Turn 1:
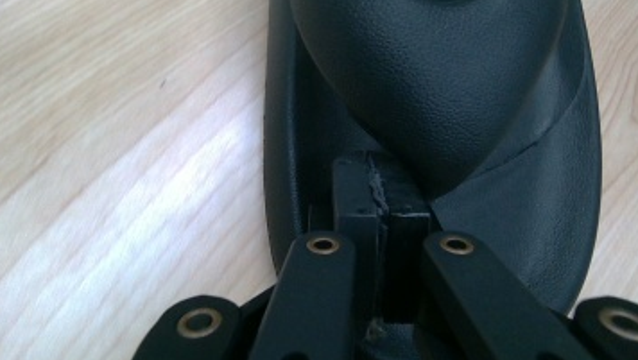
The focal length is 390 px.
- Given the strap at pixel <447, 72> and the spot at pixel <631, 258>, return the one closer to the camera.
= strap at pixel <447, 72>
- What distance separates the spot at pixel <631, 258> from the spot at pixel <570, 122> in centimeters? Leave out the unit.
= 6.2
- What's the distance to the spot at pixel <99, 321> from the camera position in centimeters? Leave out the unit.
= 10.4
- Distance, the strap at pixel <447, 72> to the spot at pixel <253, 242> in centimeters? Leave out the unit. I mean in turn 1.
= 7.2
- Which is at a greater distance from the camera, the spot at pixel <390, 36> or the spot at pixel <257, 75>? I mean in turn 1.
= spot at pixel <257, 75>
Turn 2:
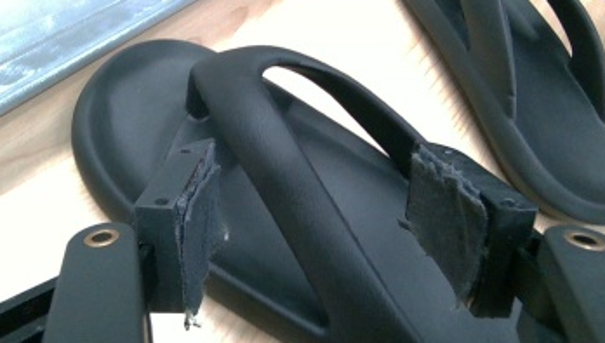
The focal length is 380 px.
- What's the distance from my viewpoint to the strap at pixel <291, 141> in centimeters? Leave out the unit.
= 14.7
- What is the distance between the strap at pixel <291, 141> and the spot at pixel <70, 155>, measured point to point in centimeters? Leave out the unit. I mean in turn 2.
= 11.9
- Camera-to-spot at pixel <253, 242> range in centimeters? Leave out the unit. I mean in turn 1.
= 11.7
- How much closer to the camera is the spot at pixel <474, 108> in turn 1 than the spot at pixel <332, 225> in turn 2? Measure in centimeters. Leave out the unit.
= 6.5
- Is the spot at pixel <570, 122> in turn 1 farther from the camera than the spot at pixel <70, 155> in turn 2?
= no
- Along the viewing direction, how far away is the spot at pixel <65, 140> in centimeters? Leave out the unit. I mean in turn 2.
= 18.6
